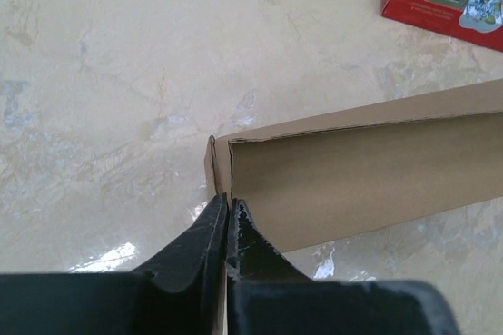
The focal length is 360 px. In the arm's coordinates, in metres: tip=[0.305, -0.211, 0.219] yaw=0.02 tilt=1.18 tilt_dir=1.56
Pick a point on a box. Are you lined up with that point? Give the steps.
Box: pixel (484, 16)
Going straight down, the gripper lands at: (221, 241)
Error right in the image ~ 0.298 m
Error up in the image ~ 0.247 m
Image right, in the arm's axes = (cos(yaw), sin(yaw)) = (cos(0.02), sin(0.02)) = (1.000, 0.020)
Image up, in the arm's axes = (-sin(yaw), cos(yaw)) = (-0.020, 1.000)
Move = error right * image right + error up * image up = 0.298 * (1.000, 0.020) + 0.247 * (-0.020, 1.000) = (0.293, 0.253) m
New position = tip + move = (0.305, -0.211) + (0.293, 0.253) = (0.598, 0.042) m
Distance to move = sqrt(0.293**2 + 0.253**2) = 0.387 m
Lined up (within 0.02 m)? 0.387 >= 0.02, so no
